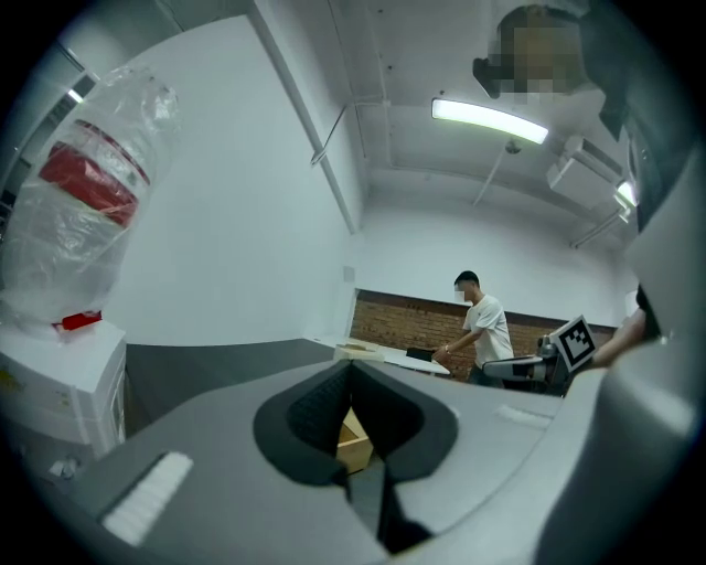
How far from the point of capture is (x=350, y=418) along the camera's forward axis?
26.6 centimetres

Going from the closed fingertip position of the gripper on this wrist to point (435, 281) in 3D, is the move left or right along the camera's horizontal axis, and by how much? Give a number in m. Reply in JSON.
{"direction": "right", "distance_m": 1.065}

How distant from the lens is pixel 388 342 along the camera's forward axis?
203.4 cm

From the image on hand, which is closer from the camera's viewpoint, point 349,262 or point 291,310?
point 291,310

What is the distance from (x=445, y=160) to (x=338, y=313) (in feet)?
8.164

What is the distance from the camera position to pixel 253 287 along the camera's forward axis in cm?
76.7

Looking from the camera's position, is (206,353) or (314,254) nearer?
(206,353)

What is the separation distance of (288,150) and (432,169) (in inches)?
79.68

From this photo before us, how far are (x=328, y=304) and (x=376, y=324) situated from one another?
2.483 feet

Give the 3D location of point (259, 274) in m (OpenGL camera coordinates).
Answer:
(-0.465, 0.046, -0.800)

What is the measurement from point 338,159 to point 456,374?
8.908ft

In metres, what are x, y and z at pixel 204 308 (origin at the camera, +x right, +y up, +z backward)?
(-0.567, -0.099, -0.527)

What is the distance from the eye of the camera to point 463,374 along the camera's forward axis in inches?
67.58

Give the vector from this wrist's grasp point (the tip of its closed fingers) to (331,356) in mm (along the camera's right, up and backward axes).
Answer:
(-121, -402, -863)

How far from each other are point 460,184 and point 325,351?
8.920 ft

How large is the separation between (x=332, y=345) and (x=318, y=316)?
1.205 ft

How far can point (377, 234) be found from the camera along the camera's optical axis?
228.6 cm

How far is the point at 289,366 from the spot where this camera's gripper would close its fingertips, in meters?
0.666

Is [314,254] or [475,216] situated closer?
[314,254]

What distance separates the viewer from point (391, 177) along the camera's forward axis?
2.192m

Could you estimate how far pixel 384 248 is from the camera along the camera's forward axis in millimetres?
2212

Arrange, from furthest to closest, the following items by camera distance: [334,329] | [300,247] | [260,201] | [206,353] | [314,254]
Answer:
[334,329], [314,254], [300,247], [260,201], [206,353]

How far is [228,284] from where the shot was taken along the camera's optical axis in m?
0.630

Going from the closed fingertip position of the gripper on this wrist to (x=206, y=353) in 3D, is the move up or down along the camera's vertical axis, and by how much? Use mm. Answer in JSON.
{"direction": "down", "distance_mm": 208}

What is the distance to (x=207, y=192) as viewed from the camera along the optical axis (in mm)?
452

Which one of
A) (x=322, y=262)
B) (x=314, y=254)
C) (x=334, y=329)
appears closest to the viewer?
(x=314, y=254)

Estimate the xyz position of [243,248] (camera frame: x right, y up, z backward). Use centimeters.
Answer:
(-48.2, 15.5, -67.3)
